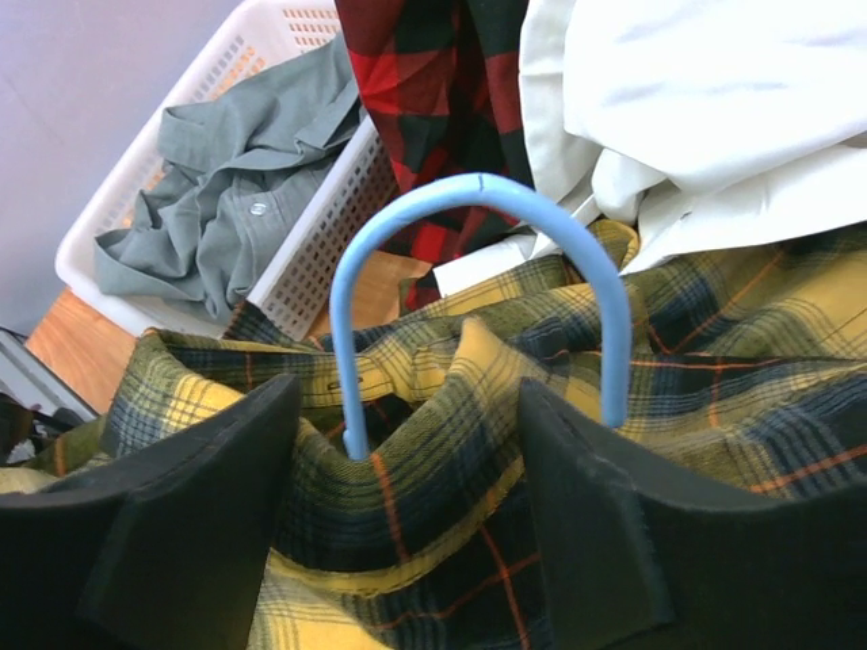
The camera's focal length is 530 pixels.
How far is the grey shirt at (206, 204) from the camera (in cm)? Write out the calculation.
True size ≈ 23.7 cm
Opposite edges: (150, 294), (299, 57)
Apparent size = √((299 − 150)² + (294 − 57)²) = 280 px
Distance from the camera = focal length × true size / apparent size = 530 × 23.7 / 280 = 44.9 cm
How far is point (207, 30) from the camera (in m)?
0.719
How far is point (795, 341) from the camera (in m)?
0.230
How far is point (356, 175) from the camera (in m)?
0.406
